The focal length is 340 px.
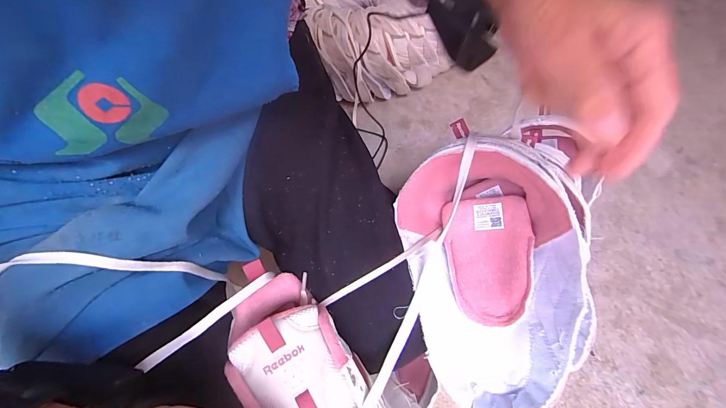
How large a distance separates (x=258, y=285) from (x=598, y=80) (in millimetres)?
279

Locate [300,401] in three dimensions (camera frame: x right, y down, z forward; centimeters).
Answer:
(-4.3, 13.4, 23.1)

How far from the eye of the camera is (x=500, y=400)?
0.253 meters

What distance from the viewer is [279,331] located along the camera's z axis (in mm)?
243

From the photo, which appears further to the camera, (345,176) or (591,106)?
(345,176)

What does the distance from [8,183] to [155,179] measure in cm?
9.2

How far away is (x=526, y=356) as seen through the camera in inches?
10.28

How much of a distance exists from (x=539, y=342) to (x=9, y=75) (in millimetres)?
361

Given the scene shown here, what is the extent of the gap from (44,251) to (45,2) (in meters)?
0.186

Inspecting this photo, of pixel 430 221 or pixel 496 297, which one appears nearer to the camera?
pixel 496 297

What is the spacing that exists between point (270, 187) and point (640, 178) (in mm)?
827

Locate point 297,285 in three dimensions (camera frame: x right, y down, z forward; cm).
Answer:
(-5.9, 7.4, 30.8)

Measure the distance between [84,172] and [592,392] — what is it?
0.788 m

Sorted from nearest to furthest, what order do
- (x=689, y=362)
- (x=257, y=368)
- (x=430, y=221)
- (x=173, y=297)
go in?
(x=257, y=368) < (x=173, y=297) < (x=430, y=221) < (x=689, y=362)

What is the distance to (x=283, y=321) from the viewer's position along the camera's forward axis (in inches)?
9.76

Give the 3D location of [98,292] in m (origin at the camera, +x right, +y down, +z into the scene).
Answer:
(-0.197, 0.066, 0.253)

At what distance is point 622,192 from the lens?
2.545ft

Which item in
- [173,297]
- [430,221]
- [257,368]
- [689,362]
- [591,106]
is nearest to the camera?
[591,106]

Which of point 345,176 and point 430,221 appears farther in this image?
point 430,221

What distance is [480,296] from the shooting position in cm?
29.2

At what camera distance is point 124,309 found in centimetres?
25.5

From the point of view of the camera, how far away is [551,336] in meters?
0.248

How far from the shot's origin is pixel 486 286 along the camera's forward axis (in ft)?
0.968
